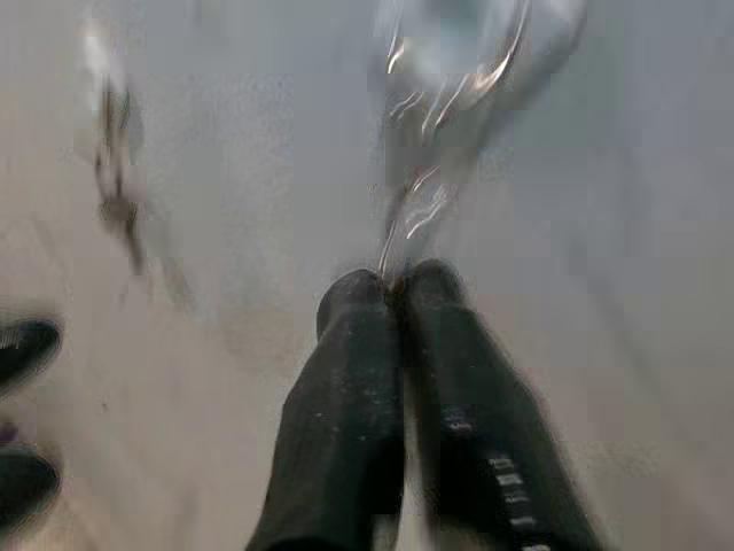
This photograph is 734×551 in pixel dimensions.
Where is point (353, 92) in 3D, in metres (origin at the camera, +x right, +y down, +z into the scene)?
(-0.003, -0.040, 0.109)

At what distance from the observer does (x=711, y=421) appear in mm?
85

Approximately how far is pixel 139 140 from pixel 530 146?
0.170 metres

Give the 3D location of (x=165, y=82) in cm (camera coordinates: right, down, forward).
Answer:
(-7.3, -6.7, 17.0)

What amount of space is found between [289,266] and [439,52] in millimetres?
85

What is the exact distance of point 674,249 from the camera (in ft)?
0.264

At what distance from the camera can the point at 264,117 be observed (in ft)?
0.453

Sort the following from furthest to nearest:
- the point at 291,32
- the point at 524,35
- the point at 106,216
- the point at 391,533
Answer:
the point at 106,216, the point at 291,32, the point at 524,35, the point at 391,533

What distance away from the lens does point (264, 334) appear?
0.603 feet

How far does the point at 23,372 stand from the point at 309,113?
0.139m

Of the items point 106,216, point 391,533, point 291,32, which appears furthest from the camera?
point 106,216

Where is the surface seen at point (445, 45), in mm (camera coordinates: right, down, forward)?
(16, -43, 91)

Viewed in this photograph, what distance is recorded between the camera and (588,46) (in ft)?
0.260

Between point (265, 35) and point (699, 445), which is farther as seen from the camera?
point (265, 35)

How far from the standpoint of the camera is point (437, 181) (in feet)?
0.334

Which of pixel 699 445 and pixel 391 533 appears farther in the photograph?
pixel 699 445

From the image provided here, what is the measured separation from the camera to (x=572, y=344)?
97mm

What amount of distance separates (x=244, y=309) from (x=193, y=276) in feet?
0.129

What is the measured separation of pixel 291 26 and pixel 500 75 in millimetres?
59

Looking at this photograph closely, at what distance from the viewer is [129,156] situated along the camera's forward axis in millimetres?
209

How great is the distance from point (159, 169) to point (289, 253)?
0.084 metres

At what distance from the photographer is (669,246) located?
0.081m

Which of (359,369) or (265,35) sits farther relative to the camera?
(265,35)
